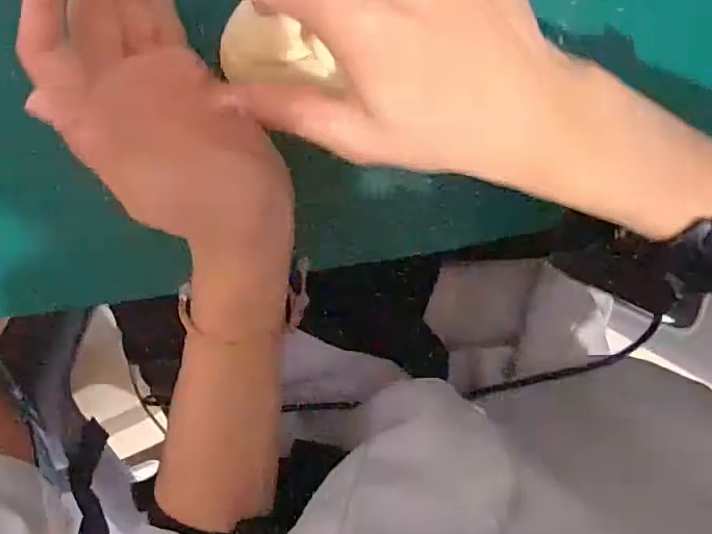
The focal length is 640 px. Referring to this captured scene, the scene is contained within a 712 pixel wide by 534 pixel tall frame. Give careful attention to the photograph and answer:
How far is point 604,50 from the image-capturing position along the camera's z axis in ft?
1.02

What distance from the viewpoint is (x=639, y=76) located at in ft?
1.04

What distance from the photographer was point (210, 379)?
26.9cm

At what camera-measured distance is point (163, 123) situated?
0.21 metres

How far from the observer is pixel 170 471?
29.5 centimetres

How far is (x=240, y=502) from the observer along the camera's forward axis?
29.9cm

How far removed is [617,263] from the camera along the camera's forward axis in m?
0.28

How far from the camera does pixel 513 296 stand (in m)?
0.47
